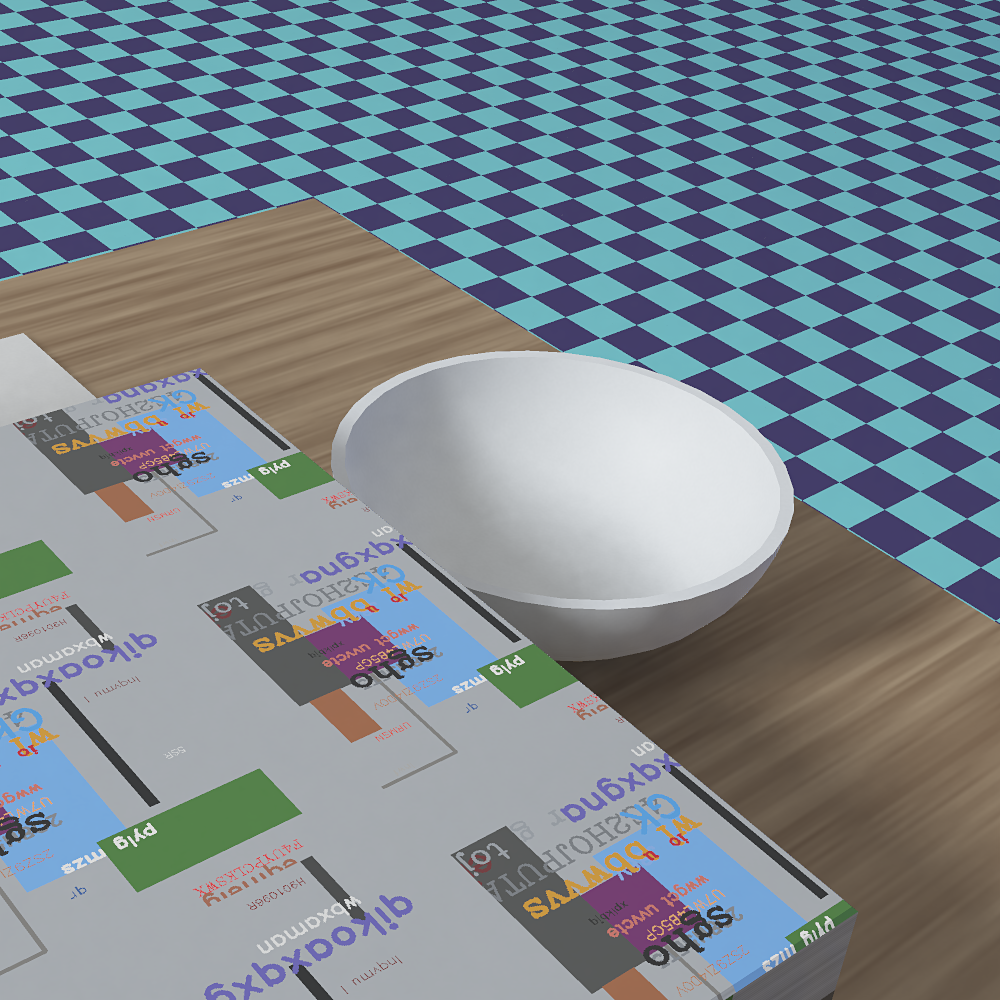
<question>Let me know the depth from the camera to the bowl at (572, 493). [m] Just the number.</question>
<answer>0.424</answer>
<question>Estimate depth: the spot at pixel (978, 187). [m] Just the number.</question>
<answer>2.456</answer>
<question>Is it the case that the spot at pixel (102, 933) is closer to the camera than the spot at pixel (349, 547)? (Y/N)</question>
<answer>Y.</answer>
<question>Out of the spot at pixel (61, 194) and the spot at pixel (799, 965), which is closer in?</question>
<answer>spot at pixel (799, 965)</answer>
